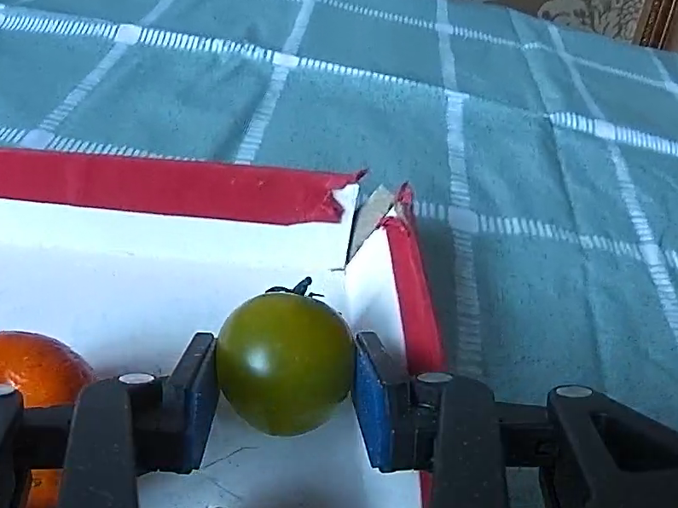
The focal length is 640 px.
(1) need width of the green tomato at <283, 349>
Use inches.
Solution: 1.1 inches.
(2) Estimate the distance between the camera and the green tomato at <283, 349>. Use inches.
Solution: 4.9 inches.
